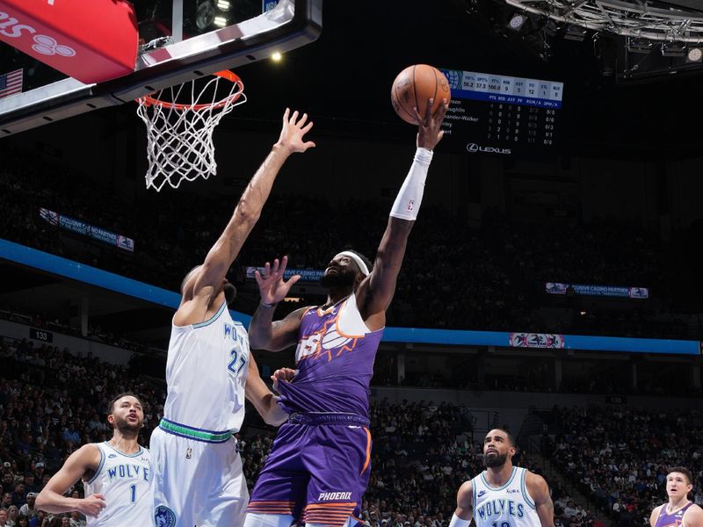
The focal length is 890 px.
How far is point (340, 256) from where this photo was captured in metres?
4.65

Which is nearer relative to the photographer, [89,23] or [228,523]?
[228,523]

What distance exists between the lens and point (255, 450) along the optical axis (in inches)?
789

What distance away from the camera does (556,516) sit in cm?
2192

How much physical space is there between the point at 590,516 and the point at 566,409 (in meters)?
6.48

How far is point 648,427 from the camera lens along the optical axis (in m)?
28.0

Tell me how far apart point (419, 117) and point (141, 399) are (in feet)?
55.1

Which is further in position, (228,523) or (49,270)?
(49,270)

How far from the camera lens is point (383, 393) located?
94.1 feet

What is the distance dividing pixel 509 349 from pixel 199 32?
2625cm

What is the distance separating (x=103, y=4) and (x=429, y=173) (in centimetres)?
2760

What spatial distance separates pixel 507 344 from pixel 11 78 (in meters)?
24.1

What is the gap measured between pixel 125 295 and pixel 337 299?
20.1 m

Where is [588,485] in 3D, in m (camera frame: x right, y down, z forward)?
(6.39, 5.99, 24.00)

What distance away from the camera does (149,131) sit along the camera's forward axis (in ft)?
22.1

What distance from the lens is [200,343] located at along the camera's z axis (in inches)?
176

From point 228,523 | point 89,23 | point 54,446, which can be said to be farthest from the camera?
point 54,446

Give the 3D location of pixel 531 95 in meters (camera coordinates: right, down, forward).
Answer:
(4.19, -3.92, 20.73)

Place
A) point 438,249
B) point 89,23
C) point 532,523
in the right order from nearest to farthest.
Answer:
point 89,23, point 532,523, point 438,249

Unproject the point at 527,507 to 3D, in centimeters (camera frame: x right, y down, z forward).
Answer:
(144, 199, 725)

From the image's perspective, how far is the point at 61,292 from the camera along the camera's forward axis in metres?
24.4

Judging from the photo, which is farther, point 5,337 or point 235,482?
point 5,337

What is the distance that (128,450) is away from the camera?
605cm
